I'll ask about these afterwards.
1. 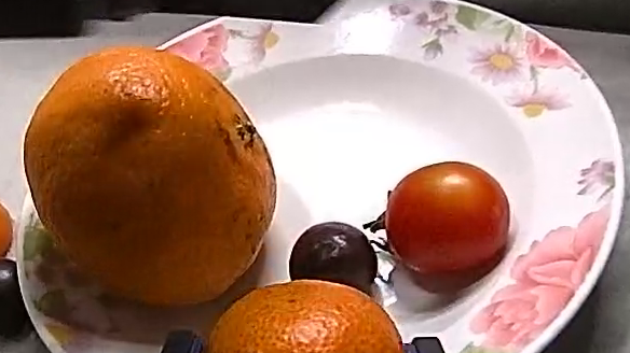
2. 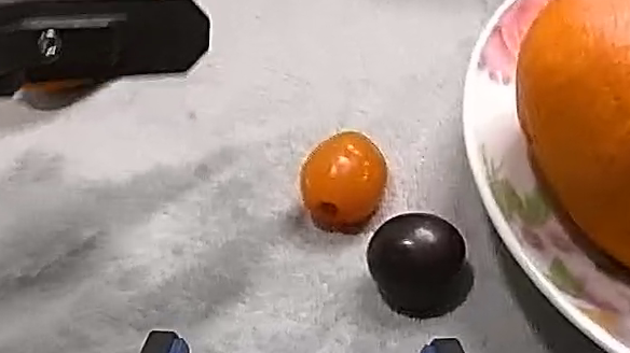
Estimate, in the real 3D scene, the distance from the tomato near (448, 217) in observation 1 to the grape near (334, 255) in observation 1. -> 1.2 in
